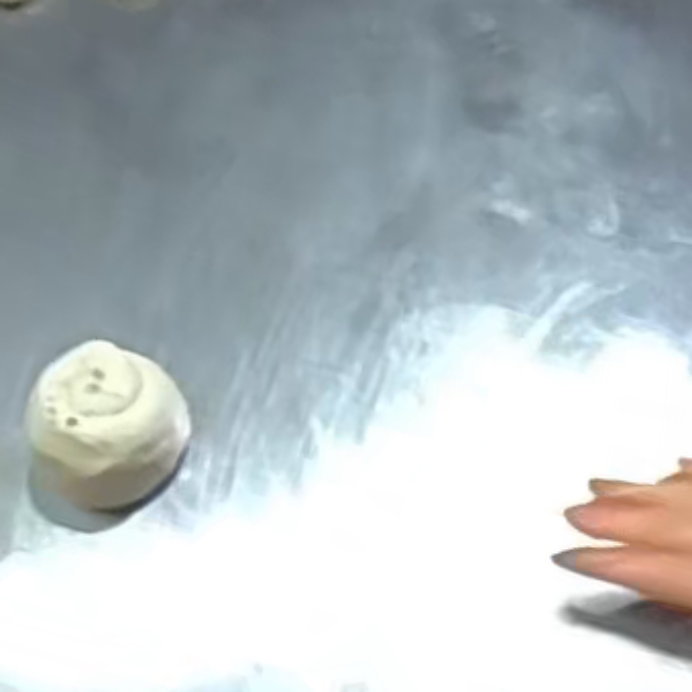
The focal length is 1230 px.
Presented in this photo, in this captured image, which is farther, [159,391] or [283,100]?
[283,100]

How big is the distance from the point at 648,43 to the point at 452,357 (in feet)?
0.61

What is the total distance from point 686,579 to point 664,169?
20.4cm

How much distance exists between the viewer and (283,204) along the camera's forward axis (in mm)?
573

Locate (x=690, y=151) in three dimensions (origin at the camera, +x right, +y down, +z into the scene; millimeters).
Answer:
(161, -91, 565)

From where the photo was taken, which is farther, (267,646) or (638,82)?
(638,82)

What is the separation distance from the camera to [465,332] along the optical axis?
549mm

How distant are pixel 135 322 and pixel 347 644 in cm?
17.4

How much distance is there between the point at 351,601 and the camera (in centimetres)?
50.8

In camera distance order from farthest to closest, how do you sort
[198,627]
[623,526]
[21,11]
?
[21,11] → [198,627] → [623,526]

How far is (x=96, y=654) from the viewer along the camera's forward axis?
50.8 centimetres

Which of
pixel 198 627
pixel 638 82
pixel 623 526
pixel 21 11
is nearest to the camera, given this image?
pixel 623 526

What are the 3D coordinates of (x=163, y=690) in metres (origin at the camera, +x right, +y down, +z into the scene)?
(-0.072, 0.137, 0.499)

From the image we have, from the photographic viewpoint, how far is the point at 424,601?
0.50m

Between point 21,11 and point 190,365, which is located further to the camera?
point 21,11

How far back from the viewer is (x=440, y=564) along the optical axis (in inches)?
20.22

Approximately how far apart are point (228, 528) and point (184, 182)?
165mm

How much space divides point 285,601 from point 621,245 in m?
0.22

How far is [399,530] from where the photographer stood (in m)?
0.52

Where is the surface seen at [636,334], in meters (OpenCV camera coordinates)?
(0.129, -0.005, 0.541)

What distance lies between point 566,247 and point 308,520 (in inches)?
6.65

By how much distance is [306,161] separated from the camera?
1.910 ft

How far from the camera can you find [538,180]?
571 millimetres
